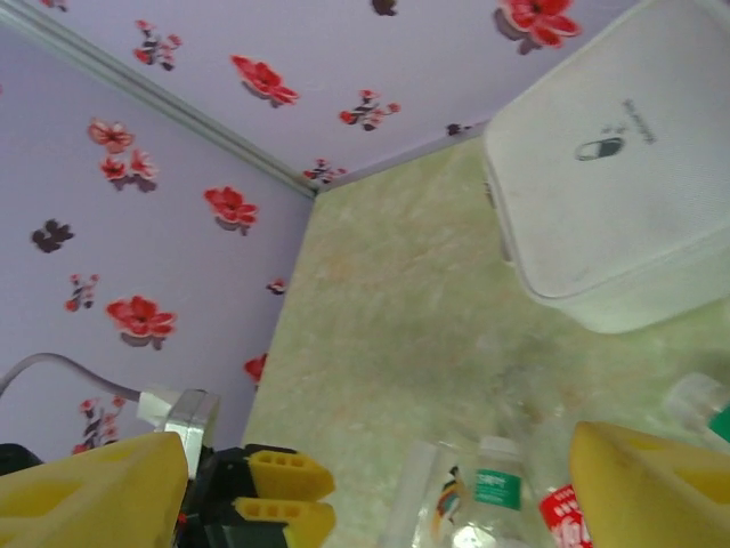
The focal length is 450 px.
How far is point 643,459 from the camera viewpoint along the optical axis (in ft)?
0.24

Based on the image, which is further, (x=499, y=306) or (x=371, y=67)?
(x=371, y=67)

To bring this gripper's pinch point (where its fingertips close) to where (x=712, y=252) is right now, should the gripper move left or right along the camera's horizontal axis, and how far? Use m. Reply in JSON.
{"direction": "right", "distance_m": 0.232}

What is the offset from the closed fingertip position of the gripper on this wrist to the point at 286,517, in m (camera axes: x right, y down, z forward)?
(-0.051, 0.110, 0.173)

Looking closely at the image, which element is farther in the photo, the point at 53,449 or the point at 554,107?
the point at 53,449

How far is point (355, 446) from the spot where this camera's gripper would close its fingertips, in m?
0.53

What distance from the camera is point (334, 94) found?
700 mm

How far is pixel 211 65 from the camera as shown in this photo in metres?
0.71

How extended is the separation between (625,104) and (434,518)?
410mm

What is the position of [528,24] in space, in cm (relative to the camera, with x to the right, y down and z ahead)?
(18.4, -28.6, 50.3)

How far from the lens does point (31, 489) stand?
7.1cm

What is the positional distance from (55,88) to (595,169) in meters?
0.81

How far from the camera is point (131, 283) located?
774mm

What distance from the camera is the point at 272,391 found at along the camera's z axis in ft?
2.60

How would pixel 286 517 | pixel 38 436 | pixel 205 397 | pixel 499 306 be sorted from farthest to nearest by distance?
1. pixel 38 436
2. pixel 499 306
3. pixel 205 397
4. pixel 286 517

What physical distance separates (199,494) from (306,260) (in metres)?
0.62

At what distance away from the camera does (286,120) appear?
0.80 metres

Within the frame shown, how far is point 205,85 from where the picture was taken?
2.497 ft

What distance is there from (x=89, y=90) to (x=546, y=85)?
73.0 cm

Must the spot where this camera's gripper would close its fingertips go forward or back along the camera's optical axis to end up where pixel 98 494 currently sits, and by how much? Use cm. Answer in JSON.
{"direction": "back", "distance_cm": 2.6}

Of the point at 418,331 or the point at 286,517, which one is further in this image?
the point at 418,331

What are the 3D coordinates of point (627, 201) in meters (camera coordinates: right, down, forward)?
(0.203, -0.057, 0.345)

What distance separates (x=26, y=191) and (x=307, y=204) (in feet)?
1.69

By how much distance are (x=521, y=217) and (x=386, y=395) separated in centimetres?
29.5

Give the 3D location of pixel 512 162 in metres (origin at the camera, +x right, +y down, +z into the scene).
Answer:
(0.147, -0.114, 0.449)

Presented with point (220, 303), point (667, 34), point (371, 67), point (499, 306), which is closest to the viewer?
point (667, 34)

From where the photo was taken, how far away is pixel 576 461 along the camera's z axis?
91 mm
